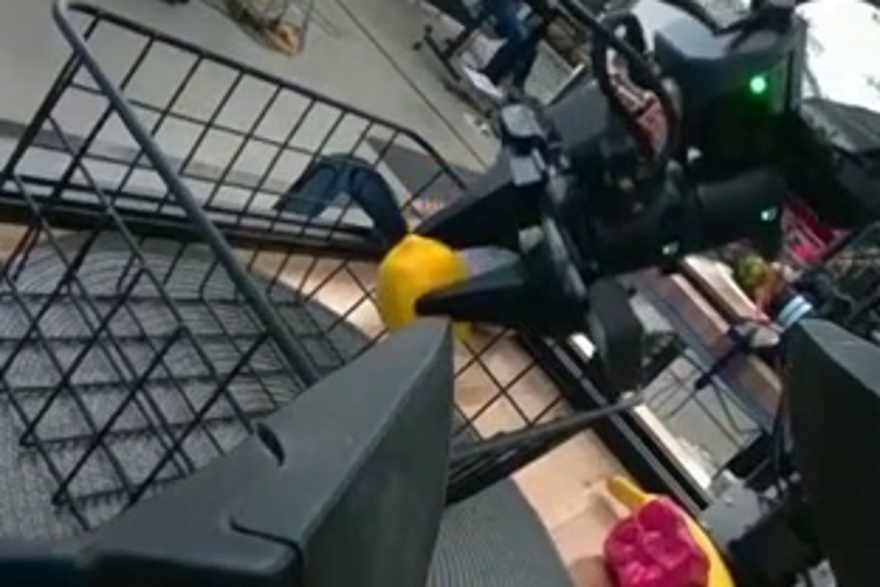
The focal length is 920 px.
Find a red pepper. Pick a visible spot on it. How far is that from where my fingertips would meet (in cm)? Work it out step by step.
Where the fingertips would meet: at (637, 365), depth: about 11.0 cm
Red pepper: at (655, 563), depth: about 59.0 cm
Forward = object depth - fingertip depth = 59.0 - 11.0 = 48.0 cm
Right of the fingertips: about 5.7 cm
Down from the fingertips: about 21.2 cm
Total distance = sqrt(forward^2 + right^2 + down^2) = sqrt(48.0^2 + 5.7^2 + 21.2^2) = 52.8 cm
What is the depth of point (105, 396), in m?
0.376
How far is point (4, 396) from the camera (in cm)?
34.0
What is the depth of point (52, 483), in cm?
32.6
